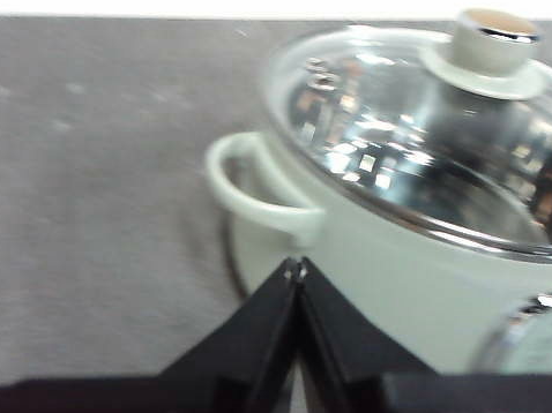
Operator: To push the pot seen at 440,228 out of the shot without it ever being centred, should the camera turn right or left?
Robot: Left.
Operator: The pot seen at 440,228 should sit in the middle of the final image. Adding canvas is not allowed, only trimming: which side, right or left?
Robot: Left.
